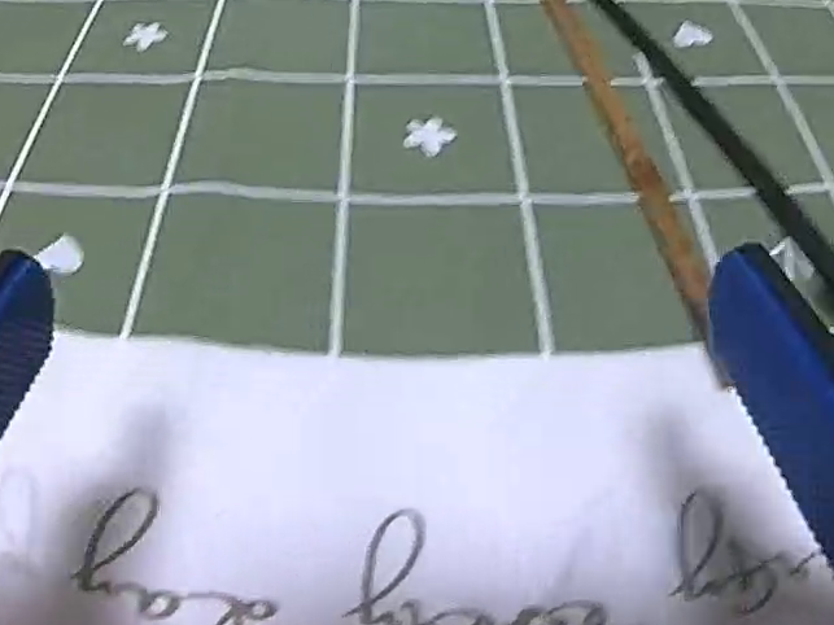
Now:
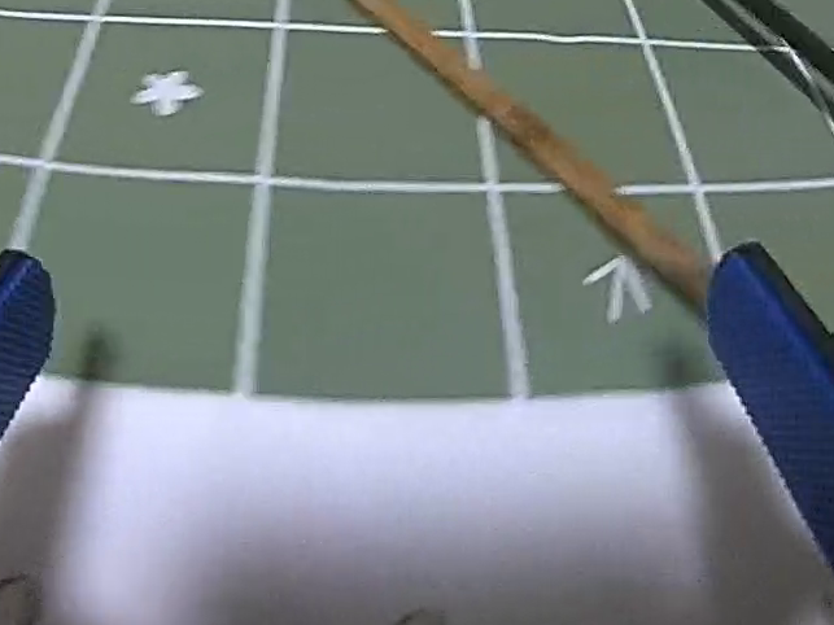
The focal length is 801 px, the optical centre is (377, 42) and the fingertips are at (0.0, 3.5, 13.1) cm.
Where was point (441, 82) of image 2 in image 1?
[607, 121]
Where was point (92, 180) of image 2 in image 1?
[382, 209]
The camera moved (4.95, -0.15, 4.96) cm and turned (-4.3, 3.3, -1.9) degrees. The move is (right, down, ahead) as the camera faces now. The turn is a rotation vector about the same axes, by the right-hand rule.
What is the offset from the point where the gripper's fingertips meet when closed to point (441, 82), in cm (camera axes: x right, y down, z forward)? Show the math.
Same point in image 1: (607, 121)
Lens distortion: too large to triangulate
Depth ≈ 19.1 cm
Right of the camera = (x − centre x) × depth ÷ focal length = (441 − 377) × 19.1 ÷ 801 = 1.5 cm
Down from the camera = (y − centre y) × depth ÷ focal length = (82 − 42) × 19.1 ÷ 801 = 1.0 cm
Offset = (right, down, depth) − fingertips = (1.5, 1.0, 19.1) − (0.0, 3.5, 13.1) = (1.5, -2.5, 6.0) cm
Between the fingers? no
